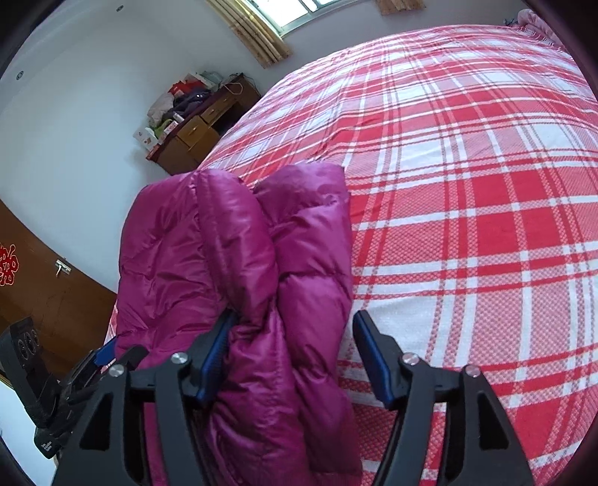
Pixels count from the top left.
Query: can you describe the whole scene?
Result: a puffy purple garment is bunched up between the viewer and a bed with a red and white plaid cover, with black and blue gripper fingers at the bottom of the view. behind the bed there's a wooden desk piled with assorted stuff, plus a window with yellowish curtains. a brown door with a red decoration is on the left, and the walls are pale.
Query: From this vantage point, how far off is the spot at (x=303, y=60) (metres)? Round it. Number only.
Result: 1.5
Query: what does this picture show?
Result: a gripper is at a bed with a red and white plaid cover, with a puffy purple jacket right in front of it.
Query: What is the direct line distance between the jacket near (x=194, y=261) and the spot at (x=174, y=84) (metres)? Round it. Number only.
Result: 2.4
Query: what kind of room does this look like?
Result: it looks like a bedroom, with a big bed under a plaid cover.
